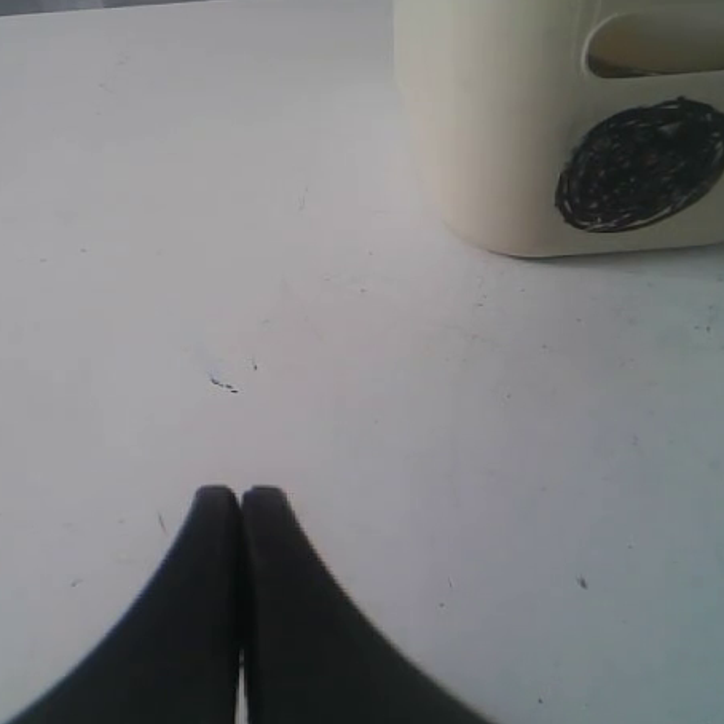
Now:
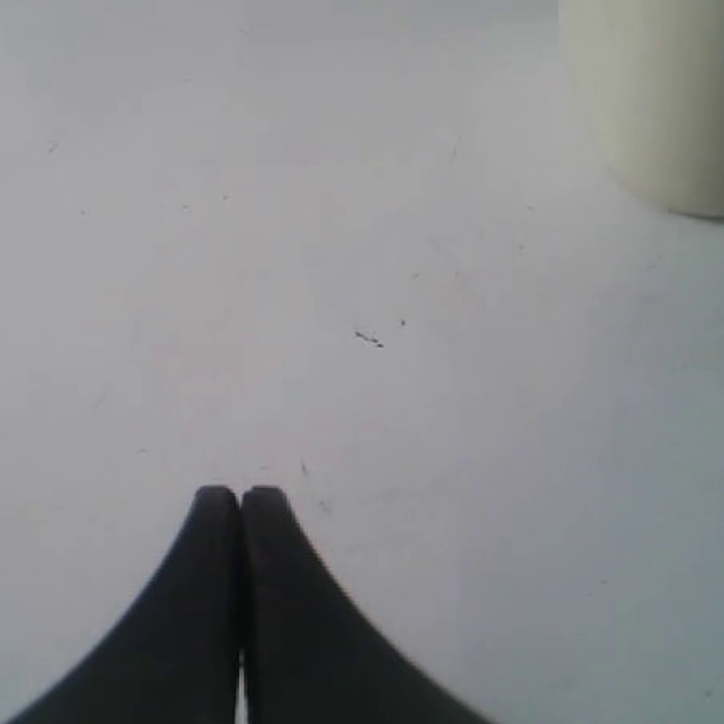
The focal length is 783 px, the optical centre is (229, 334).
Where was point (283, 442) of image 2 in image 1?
[141, 493]
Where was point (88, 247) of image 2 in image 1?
out of view
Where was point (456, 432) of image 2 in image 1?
[307, 471]
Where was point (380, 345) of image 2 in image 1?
[235, 390]
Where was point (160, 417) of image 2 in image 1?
[17, 476]
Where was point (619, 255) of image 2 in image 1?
[449, 295]
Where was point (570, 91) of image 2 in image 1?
[404, 143]
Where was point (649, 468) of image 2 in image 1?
[478, 492]
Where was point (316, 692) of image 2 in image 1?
on the gripper
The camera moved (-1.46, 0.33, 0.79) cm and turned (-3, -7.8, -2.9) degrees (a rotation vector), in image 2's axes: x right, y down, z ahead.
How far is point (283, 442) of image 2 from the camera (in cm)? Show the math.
Match in image 1: (141, 493)
Lens distortion: small
Without the rotation = (141, 493) rotated by (3, 7.8, 2.9) degrees = (241, 448)
Disparity in x = 241 - 283 = -42 px
Pixels from centre = 241 - 229 = 12 px
Depth = (focal length · move right - pixels from centre · move ahead) / disparity = (783 · (-1.46) - 12 · 0.79) / (-42) = (-1143.18 - 9.48) / (-42) = -1152.66 / (-42) = 27.4 cm
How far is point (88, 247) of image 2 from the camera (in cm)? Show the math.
Match in image 1: out of view, so can't triangulate
Depth ≈ 38.7 cm
